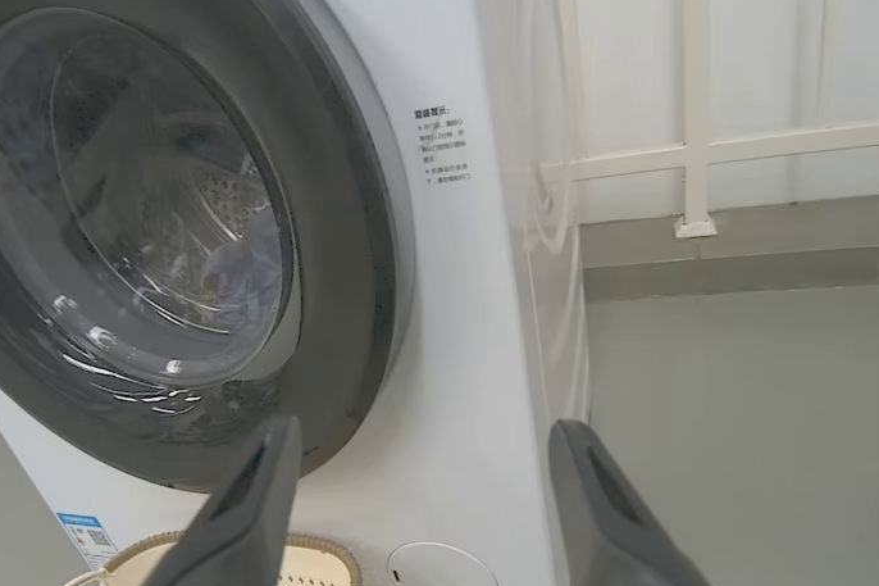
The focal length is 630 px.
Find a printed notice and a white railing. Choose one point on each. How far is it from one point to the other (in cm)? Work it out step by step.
Printed notice: pixel (441, 132), depth ≈ 37.8 cm
White railing: pixel (697, 151), depth ≈ 108.0 cm
Gap in the image plane ≈ 52.2 cm
Depth gap = 108.0 - 37.8 = 70.2 cm
Total distance = √(gap in the image plane² + depth gap²) = √(52.2² + 70.2²) = 87.5 cm
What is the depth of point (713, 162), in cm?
110.2
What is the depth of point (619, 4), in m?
1.042
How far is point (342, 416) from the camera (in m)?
0.446
